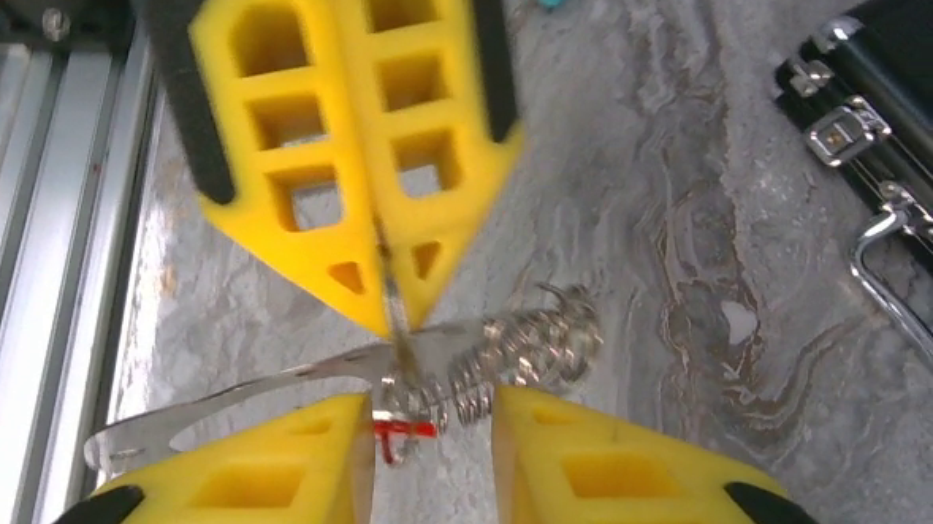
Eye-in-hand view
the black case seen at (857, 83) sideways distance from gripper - Right: 21.9 cm.
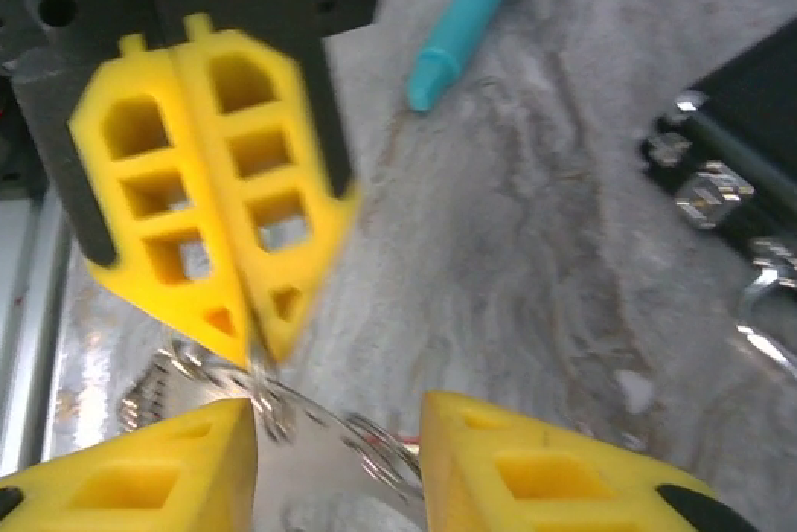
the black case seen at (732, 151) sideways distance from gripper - Right: 21.3 cm.
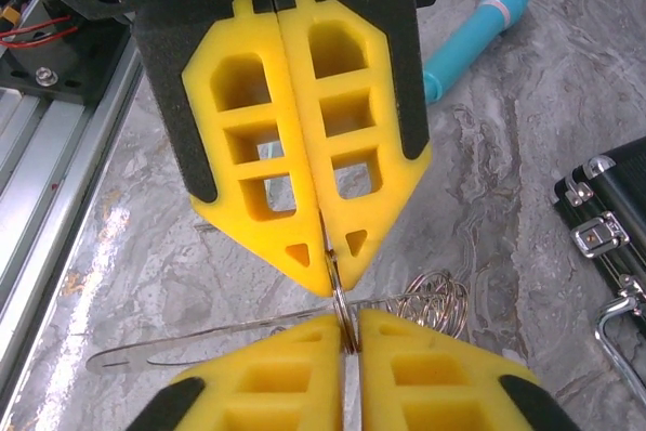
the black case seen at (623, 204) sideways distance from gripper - Right: 19.8 cm.
